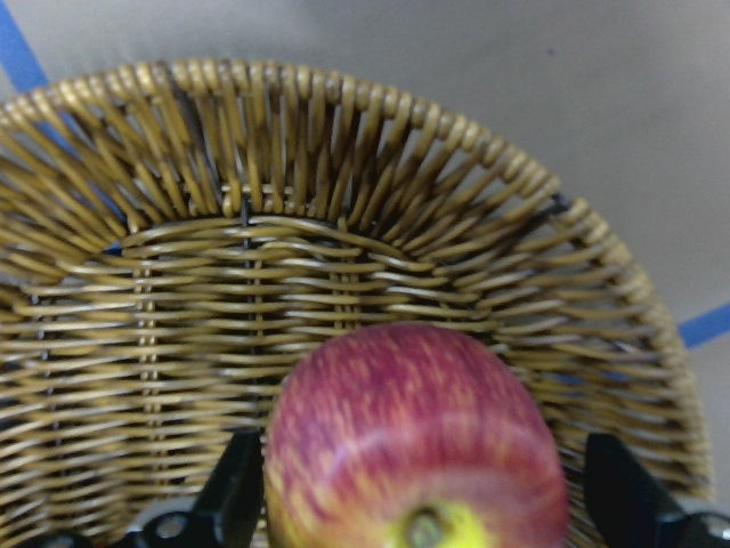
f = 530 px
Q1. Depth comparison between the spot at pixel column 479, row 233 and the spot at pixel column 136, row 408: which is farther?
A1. The spot at pixel column 136, row 408

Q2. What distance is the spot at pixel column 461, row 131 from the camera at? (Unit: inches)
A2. 5.0 inches

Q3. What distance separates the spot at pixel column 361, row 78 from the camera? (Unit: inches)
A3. 6.3 inches

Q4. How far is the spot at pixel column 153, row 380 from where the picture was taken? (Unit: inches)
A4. 6.9 inches

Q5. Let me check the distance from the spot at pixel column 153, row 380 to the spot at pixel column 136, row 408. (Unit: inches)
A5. 0.6 inches

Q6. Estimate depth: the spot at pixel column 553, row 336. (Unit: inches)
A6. 6.6 inches

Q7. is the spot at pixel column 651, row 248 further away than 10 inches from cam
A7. Nope

